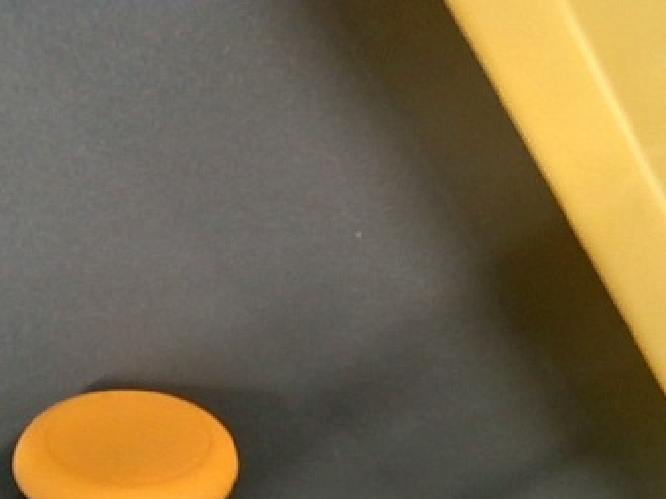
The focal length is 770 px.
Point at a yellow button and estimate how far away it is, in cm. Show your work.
Location: (125, 462)
Endpoints: (12, 464), (237, 464)
Size in pixels = 237 - 12 = 225 px
Actual size ≈ 3.8 cm
Depth = focal length × actual size / size in pixels = 770 × 3.8 / 225 = 13.0 cm
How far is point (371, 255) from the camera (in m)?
0.149
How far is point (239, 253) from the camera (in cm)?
14.6
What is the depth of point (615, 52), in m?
0.143
